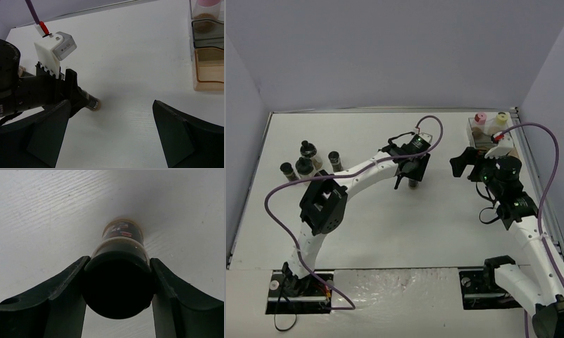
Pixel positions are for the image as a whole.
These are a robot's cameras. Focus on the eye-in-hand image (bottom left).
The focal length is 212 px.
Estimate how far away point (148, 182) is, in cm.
20.1
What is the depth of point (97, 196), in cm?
20.1
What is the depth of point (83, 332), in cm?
24.1
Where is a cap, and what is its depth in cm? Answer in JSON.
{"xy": [118, 288], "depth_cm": 11.0}
